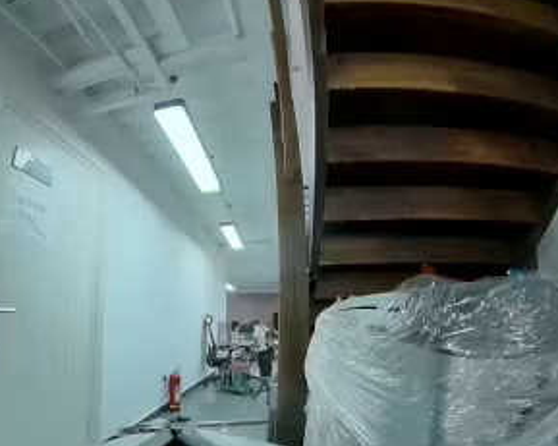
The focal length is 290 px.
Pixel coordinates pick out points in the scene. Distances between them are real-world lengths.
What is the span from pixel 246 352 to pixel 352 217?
11.862 feet

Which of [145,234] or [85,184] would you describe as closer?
[85,184]

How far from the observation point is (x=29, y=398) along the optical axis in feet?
3.317

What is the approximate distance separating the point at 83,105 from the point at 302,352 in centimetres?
230.1

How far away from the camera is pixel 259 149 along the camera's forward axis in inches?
123.81

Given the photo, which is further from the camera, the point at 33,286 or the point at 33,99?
the point at 33,99

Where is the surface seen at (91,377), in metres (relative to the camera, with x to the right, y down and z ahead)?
(-1.295, 1.103, 1.589)

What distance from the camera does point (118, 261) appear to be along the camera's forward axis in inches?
84.84

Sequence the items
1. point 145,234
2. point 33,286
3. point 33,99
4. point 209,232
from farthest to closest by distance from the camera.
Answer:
1. point 209,232
2. point 145,234
3. point 33,99
4. point 33,286

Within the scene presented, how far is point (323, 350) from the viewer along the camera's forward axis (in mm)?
857

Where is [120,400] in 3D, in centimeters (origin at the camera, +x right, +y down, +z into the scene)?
(-125.7, 149.5, 189.2)

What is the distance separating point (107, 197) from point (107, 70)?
99.4 centimetres

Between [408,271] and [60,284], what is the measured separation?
2.204 m

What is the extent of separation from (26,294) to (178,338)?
2433 millimetres

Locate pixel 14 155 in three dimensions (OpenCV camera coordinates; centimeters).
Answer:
(-139.2, -46.0, 118.2)

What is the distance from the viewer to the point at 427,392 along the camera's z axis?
0.483m

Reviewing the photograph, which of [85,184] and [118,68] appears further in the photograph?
[85,184]

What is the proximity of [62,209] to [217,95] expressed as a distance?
1.521m

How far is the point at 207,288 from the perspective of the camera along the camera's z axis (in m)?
4.672

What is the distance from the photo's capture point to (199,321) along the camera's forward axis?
4.192m

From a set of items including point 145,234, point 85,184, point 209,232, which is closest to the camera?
point 85,184

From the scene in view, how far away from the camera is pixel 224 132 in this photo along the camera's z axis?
2.810 meters

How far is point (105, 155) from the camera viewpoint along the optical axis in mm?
2117
